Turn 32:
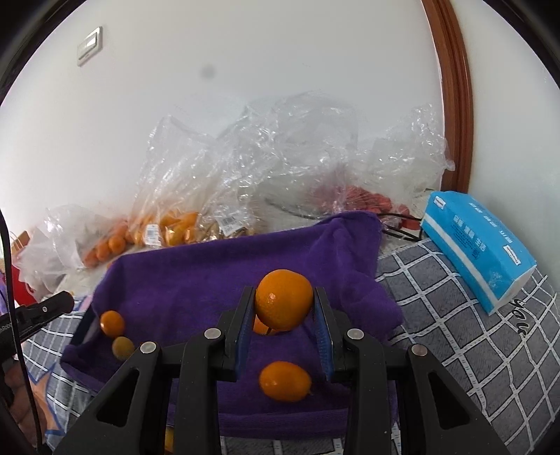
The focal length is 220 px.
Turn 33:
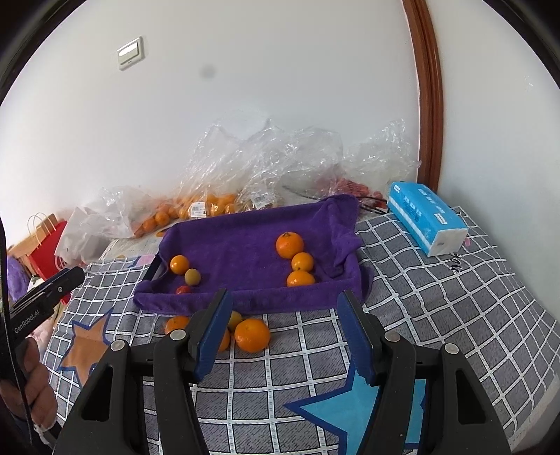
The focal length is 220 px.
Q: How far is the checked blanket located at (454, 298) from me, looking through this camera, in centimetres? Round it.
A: 22 cm
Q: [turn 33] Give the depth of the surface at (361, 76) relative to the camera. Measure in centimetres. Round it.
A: 41 cm
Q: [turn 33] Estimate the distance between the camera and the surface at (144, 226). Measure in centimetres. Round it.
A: 48 cm
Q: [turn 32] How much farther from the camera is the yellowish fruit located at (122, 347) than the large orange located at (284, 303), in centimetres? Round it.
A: 5 cm
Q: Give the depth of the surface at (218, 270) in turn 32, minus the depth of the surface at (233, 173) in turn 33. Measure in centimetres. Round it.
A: -22 cm
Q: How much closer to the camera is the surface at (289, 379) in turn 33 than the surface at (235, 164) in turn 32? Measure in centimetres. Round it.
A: 9 cm
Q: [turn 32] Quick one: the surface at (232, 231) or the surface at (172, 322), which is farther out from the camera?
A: the surface at (232, 231)
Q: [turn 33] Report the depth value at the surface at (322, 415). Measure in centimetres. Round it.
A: 15 cm
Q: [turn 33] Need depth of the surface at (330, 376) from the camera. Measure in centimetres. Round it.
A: 19 cm
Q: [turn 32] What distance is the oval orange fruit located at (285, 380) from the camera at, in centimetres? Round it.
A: 12 cm
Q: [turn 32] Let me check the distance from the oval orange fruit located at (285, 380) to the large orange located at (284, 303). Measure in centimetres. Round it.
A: 7 cm
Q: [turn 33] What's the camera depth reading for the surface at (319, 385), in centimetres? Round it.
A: 18 cm
